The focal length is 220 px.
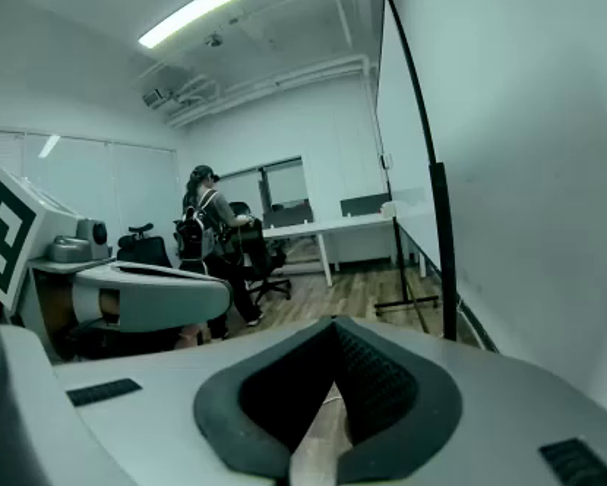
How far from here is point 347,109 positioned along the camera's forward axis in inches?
108.42

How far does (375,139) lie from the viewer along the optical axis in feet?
8.97

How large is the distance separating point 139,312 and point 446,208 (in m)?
0.59

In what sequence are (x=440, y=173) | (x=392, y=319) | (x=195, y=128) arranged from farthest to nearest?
(x=195, y=128), (x=392, y=319), (x=440, y=173)

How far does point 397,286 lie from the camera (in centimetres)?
228.0

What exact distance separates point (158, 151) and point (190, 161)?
2.106ft

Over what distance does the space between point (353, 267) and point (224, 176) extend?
264.0cm

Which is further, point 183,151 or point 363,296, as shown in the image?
point 183,151

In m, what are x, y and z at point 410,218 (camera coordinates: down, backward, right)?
(-0.106, -0.984, 0.513)

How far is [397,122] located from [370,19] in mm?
2888

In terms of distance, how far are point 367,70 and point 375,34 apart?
0.85 meters

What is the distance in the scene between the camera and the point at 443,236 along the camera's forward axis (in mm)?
497

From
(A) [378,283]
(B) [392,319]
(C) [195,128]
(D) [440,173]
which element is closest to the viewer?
(D) [440,173]

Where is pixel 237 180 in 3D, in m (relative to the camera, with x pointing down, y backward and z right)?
(-1.045, -3.679, -1.156)

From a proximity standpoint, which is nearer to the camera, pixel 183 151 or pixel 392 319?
pixel 392 319

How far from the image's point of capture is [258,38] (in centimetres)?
234.5

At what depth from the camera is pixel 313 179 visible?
10.322 ft

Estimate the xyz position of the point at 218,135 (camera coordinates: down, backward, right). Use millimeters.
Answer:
(-1827, -3504, -1537)

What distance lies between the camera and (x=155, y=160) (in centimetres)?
323.2

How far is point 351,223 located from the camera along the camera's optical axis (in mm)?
2571

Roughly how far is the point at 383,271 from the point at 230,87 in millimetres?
3612

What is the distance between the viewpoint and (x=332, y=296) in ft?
8.18

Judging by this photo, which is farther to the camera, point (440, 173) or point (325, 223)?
point (325, 223)
